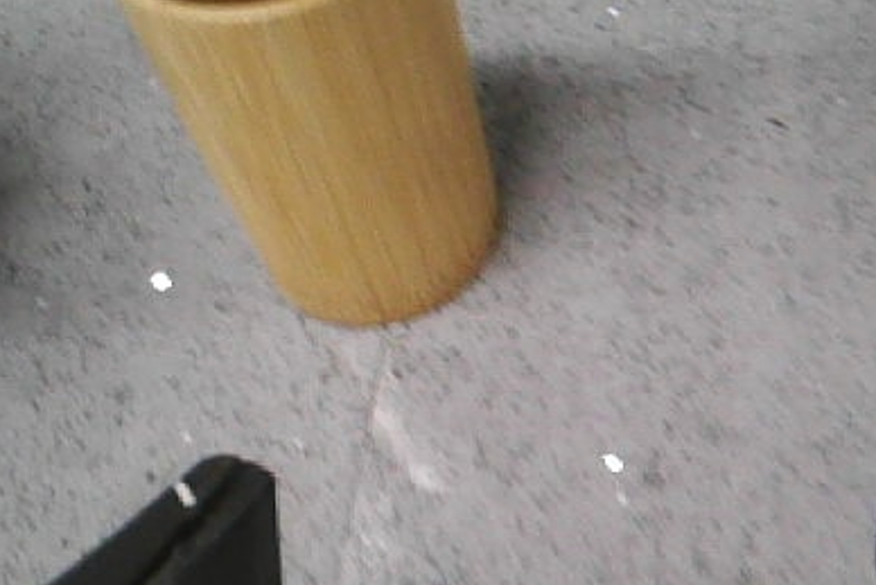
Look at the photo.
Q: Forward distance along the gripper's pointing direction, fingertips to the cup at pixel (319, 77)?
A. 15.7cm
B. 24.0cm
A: A.
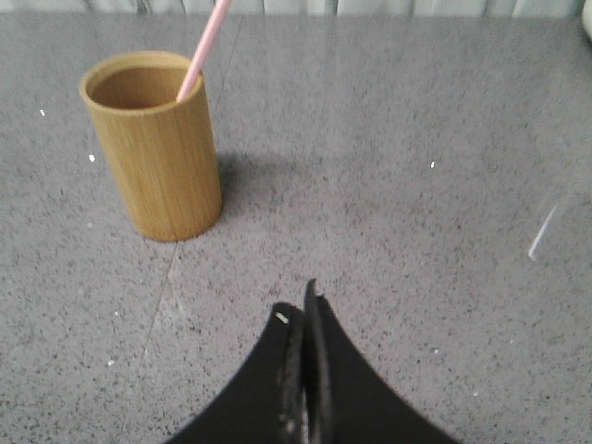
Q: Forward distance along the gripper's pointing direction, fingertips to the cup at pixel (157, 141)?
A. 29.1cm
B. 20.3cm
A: B.
